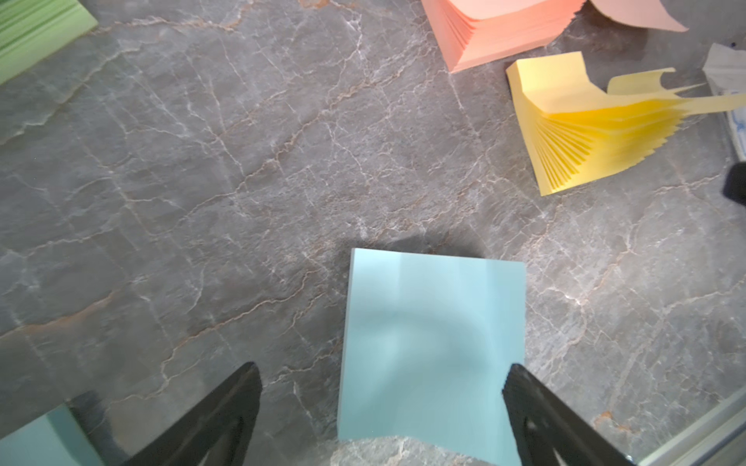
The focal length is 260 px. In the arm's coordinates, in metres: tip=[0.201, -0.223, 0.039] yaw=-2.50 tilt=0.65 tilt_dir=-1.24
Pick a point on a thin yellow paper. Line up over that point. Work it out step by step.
Thin yellow paper: at (591, 131)
Spot straight below the gripper: (372, 365)
Offset right in the picture: about 0.110 m
Offset up in the picture: about 0.100 m
Picture right, in the arm's axes = (cos(yaw), sin(yaw)) = (cos(-2.50), sin(-2.50)) = (-0.801, -0.598)
Picture up, in the arm's axes = (-sin(yaw), cos(yaw)) = (0.598, -0.801)
Move = offset right * picture right + offset up * picture up = 0.110 * (-0.801, -0.598) + 0.100 * (0.598, -0.801) = (-0.028, -0.146) m
New position = tip + move = (0.201, -0.223) + (-0.028, -0.146) = (0.173, -0.369) m
Distance to move = sqrt((-0.028)^2 + (-0.146)^2) = 0.149 m
Lined up before moving (within 0.02 m)? 0.149 >= 0.02, so no
